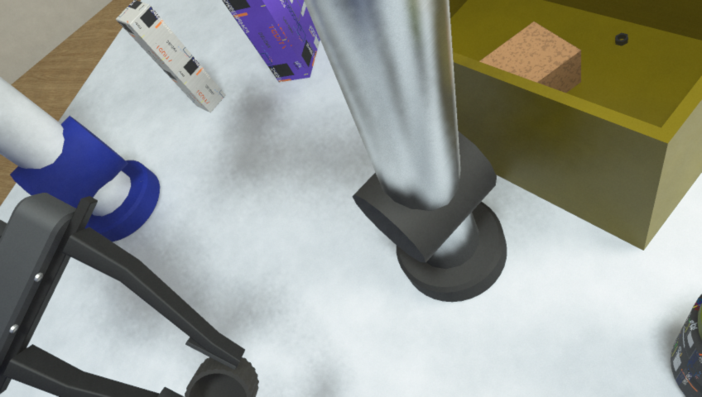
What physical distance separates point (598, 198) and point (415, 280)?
0.183 m

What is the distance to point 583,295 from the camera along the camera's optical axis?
469 millimetres

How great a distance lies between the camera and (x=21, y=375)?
0.938ft

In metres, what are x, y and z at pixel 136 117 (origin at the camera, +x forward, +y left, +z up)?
(0.883, 0.373, 0.142)

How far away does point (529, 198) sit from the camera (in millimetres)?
538

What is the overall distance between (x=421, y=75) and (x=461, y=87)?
0.236 m

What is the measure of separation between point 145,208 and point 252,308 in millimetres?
250

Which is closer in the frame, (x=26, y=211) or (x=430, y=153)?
(x=26, y=211)

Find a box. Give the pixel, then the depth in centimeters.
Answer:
(170, 55), 72.5 centimeters

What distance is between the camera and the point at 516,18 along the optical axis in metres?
0.670

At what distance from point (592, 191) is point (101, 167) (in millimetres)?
584

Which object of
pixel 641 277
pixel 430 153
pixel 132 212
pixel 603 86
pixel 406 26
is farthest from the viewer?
pixel 132 212

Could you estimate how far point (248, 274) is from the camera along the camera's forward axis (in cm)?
62.2

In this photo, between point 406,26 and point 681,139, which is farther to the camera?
point 681,139

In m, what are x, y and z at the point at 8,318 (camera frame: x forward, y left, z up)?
(0.276, 0.186, -0.065)

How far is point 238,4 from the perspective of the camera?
2.181ft

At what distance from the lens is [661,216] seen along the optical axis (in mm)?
446

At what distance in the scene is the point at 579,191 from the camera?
0.466m
